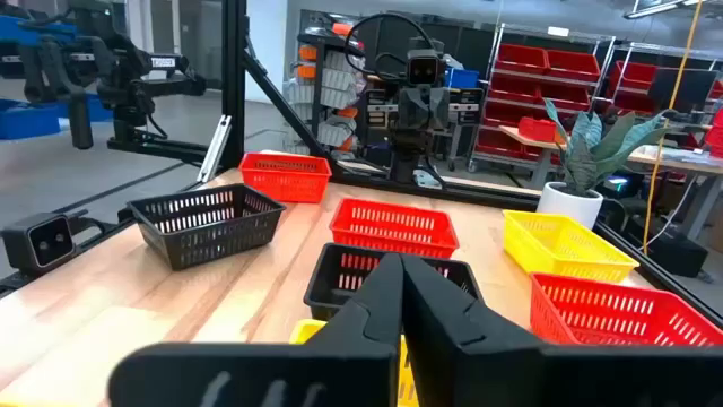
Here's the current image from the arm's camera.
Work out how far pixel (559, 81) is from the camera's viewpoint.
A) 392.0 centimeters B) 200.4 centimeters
A
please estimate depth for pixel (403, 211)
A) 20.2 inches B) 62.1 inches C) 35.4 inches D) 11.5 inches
A
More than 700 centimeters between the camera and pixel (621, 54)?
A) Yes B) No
B
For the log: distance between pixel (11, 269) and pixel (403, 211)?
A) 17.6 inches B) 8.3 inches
A
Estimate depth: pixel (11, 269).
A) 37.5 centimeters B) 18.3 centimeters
A
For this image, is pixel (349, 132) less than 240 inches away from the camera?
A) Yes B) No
A
